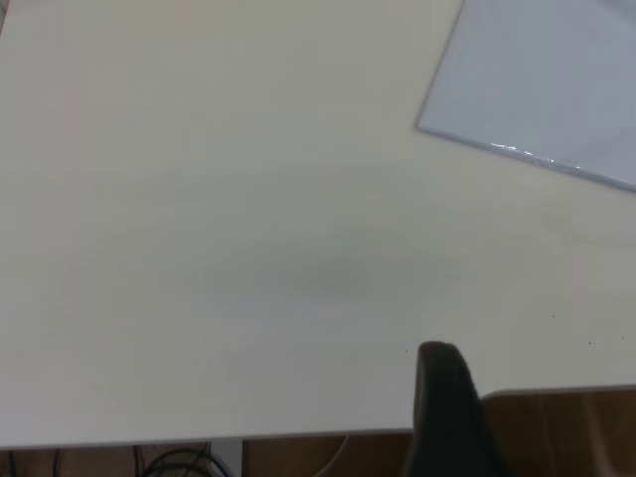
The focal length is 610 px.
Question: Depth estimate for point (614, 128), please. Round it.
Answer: About 55 cm.

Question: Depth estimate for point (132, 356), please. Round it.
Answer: About 47 cm.

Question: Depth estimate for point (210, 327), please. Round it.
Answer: About 48 cm.

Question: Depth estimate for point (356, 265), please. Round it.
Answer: About 50 cm.

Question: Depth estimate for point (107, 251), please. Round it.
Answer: About 51 cm.

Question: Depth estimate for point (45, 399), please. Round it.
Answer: About 46 cm.

